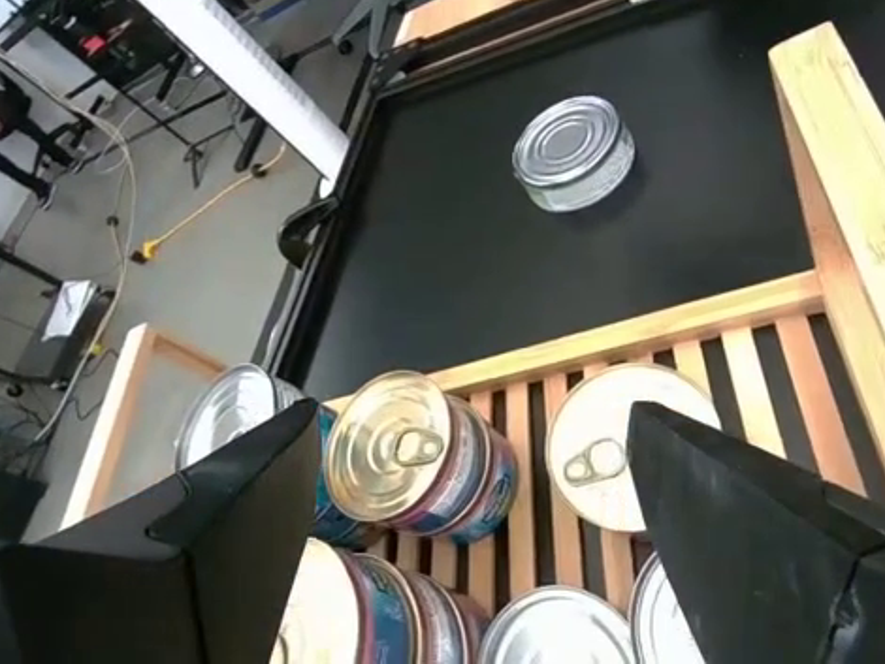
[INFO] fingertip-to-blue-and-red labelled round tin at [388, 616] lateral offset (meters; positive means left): 0.020
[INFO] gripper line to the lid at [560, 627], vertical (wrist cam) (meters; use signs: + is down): 0.154
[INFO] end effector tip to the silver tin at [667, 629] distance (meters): 0.179
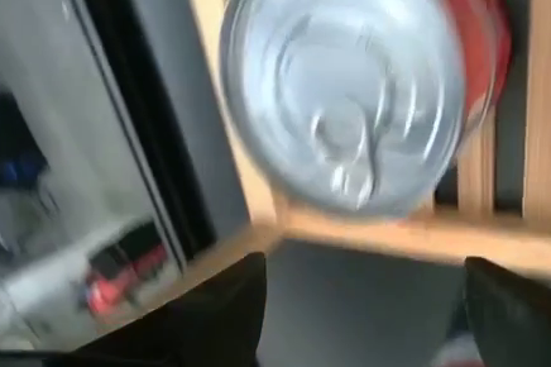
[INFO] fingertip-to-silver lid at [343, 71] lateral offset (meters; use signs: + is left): 0.006
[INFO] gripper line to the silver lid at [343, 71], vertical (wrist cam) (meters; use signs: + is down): -0.051
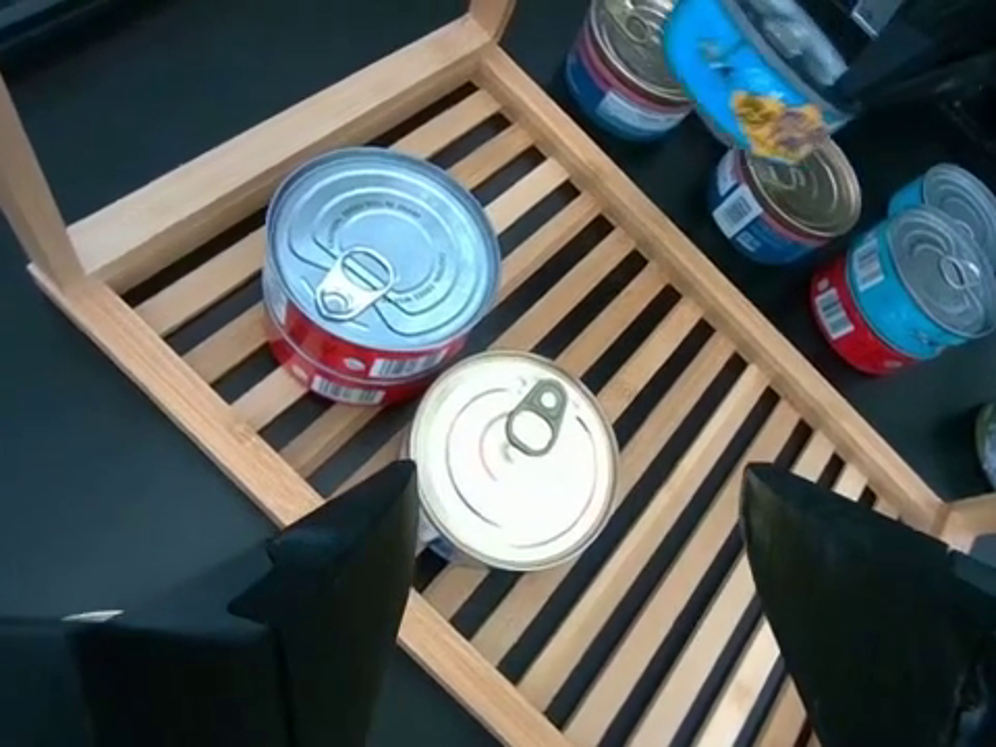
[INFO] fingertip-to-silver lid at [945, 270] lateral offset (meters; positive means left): -0.233
